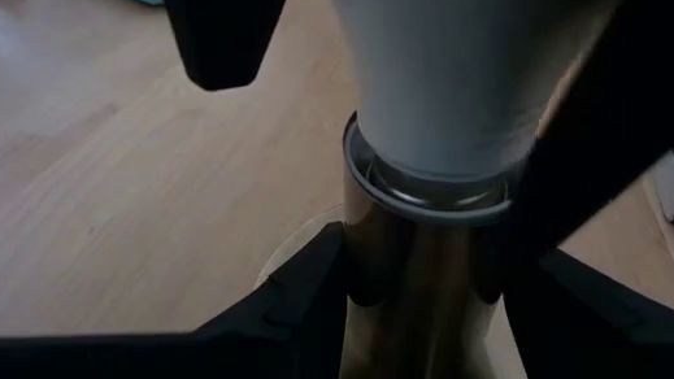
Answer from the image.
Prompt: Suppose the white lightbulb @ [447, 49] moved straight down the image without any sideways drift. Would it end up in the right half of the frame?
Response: yes

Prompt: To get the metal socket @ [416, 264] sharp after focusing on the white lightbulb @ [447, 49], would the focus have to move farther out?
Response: yes

